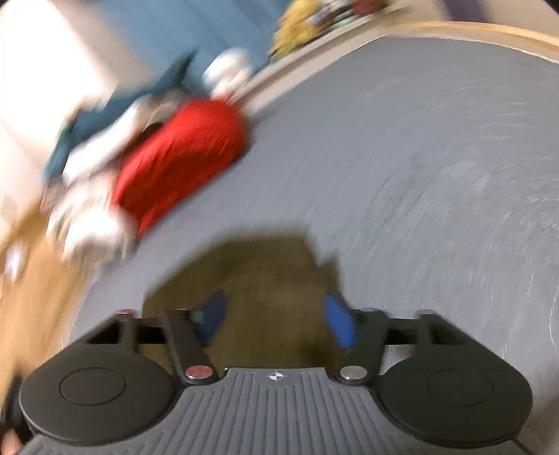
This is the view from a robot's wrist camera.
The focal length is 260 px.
Operator: Find the distance between point column 207, row 49 and the camera. (Unit: cm) A rough figure will do. Use a full sentence.
Robot: The image puts point column 207, row 49 at a depth of 149 cm.
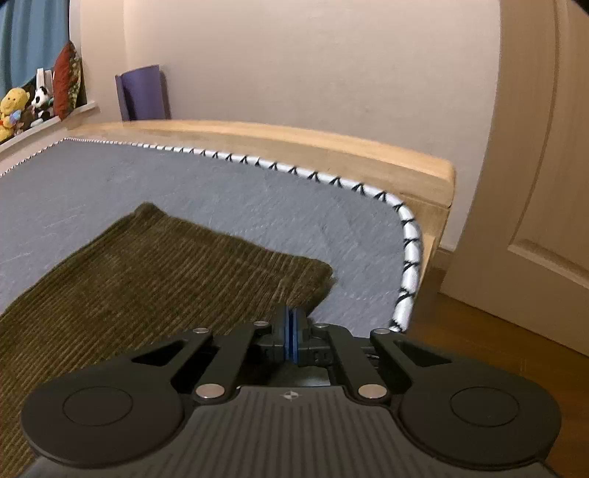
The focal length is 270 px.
Operator: Find the distance between point column 303, row 121 and the camera. (Unit: cm) A rough figure will do. Use a full sentence.
Robot: The image puts point column 303, row 121 at a depth of 75 cm.
